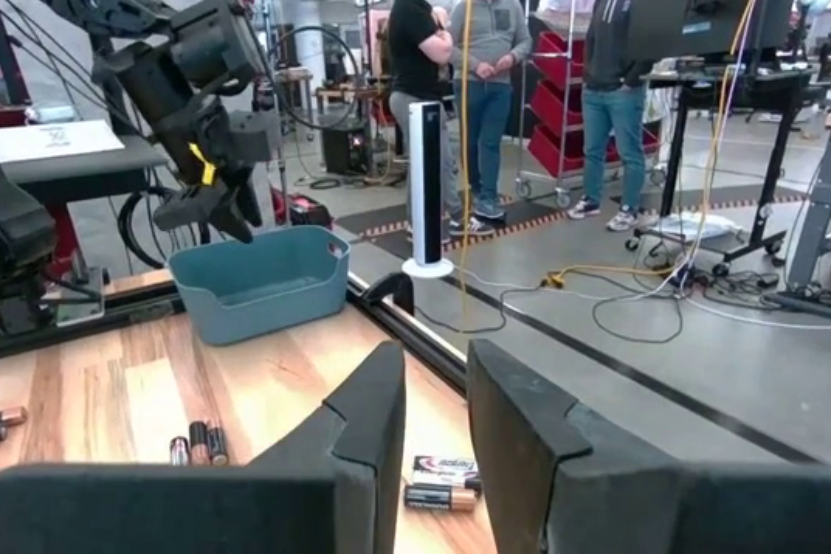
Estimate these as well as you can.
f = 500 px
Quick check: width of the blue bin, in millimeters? 186 millimeters
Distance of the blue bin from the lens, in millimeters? 686 millimeters
